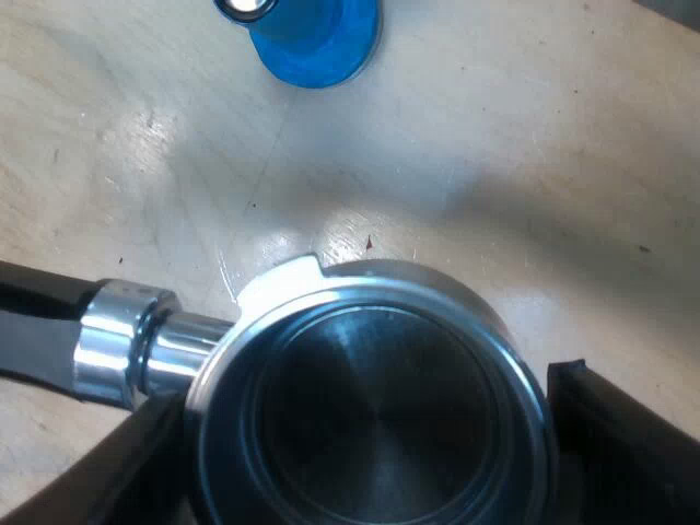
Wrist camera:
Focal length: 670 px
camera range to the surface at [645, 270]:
0.24 metres
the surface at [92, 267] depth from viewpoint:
0.31 metres
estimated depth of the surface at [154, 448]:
0.09 metres
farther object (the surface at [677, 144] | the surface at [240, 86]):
the surface at [240, 86]
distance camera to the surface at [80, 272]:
0.31 metres
